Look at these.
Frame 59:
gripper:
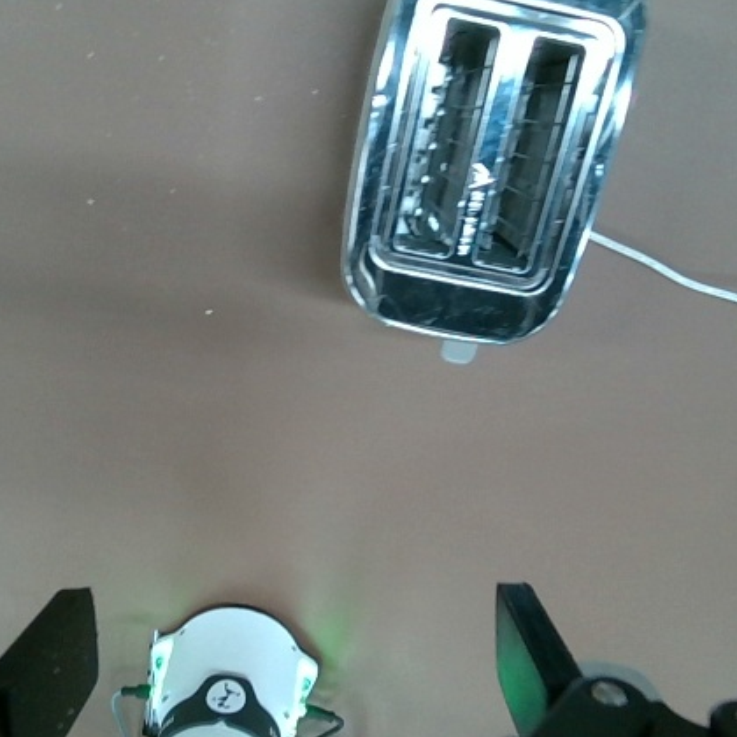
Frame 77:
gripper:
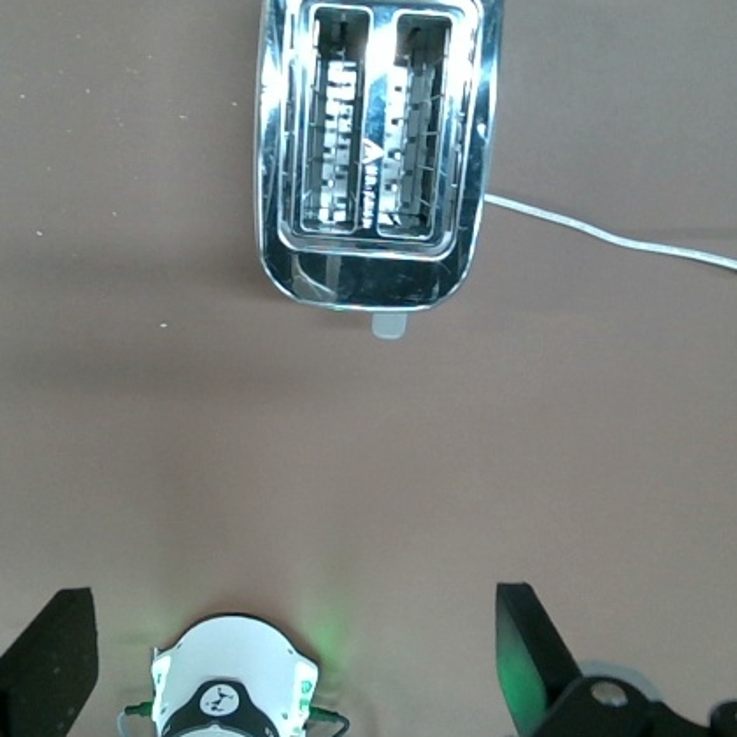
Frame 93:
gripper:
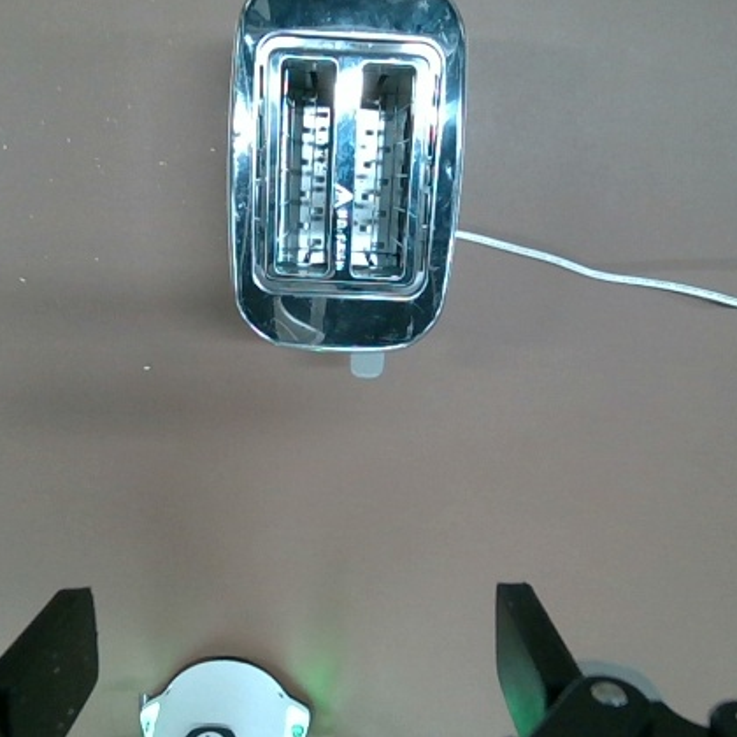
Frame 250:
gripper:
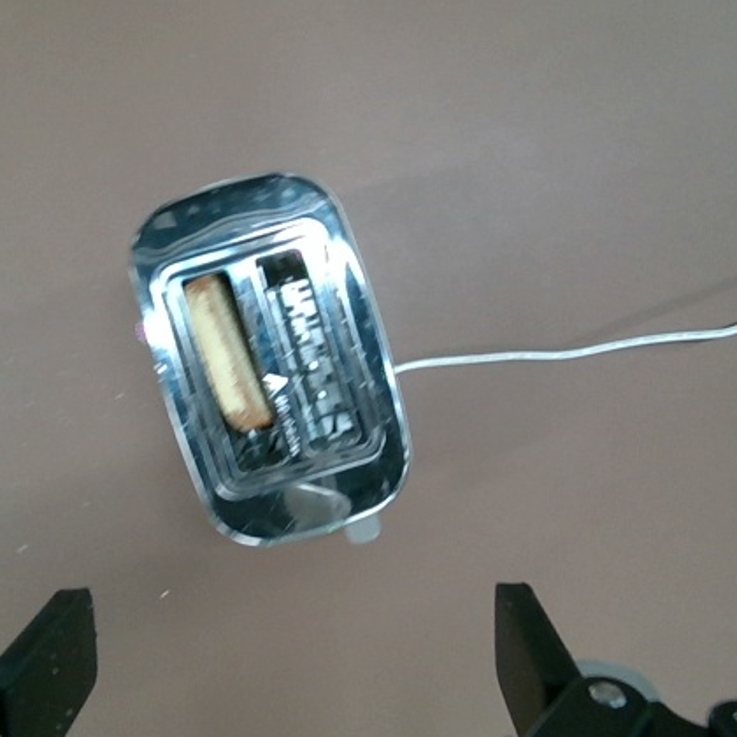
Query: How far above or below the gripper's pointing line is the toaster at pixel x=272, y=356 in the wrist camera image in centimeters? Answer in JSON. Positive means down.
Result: {"down_cm": -2.0}
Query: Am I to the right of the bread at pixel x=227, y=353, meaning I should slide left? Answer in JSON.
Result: {"value": true}
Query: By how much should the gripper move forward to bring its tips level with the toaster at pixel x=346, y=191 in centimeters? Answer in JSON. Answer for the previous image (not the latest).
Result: {"value_cm": 30.2}
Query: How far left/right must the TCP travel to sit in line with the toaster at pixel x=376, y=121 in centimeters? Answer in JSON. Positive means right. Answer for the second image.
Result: {"right_cm": 3.6}
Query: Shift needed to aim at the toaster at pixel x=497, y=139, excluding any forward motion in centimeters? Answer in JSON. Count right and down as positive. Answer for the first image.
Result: {"right_cm": 10.7, "down_cm": -15.7}
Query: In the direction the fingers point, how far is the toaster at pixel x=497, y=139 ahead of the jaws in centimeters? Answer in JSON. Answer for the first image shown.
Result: {"value_cm": 26.3}
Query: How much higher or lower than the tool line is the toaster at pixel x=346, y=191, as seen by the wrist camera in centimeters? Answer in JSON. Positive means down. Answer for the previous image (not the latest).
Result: {"down_cm": -13.0}
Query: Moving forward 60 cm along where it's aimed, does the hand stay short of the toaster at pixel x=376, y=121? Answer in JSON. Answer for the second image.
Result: {"value": false}
